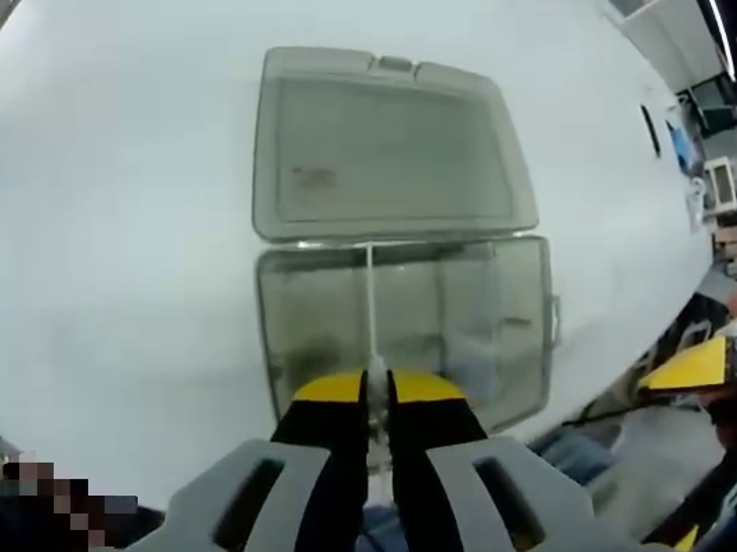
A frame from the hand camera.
Distance of the spot at pixel (x=568, y=397) from the lens, in cm?
23.1 cm

Depth reading at the spot at pixel (x=440, y=97), in cm?
17.1 cm

What depth does the camera see the spot at pixel (x=475, y=163) at, in cm?
17.5 cm

What distance separates the spot at pixel (x=608, y=230) from the camera, in cm?
24.7 cm

does the spot at pixel (x=540, y=109) exceed 40 cm in distance from the camera
True or false?
false

Estimate the distance that separates the spot at pixel (x=474, y=174) and the spot at pixel (x=475, y=163). I need it in cm.
0.9 cm

